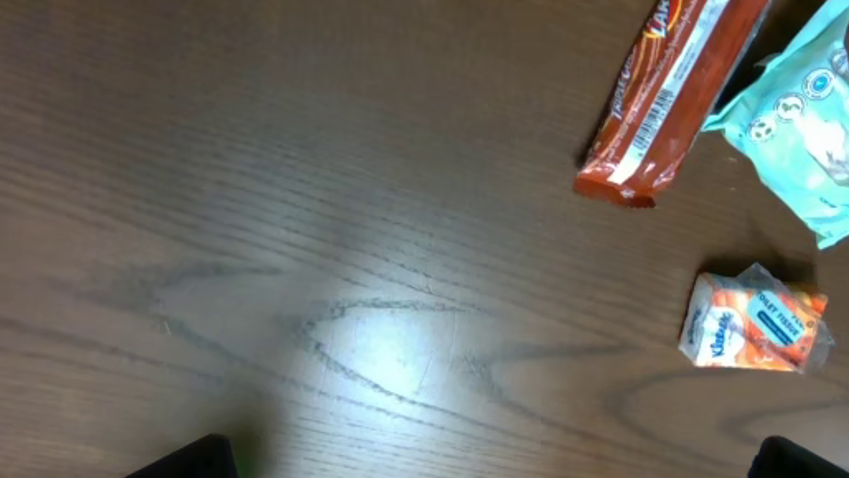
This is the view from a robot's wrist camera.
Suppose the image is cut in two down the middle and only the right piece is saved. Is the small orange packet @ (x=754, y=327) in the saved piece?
yes

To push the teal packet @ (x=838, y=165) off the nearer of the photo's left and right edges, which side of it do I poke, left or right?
left

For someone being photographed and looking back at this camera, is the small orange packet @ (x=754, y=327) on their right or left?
left

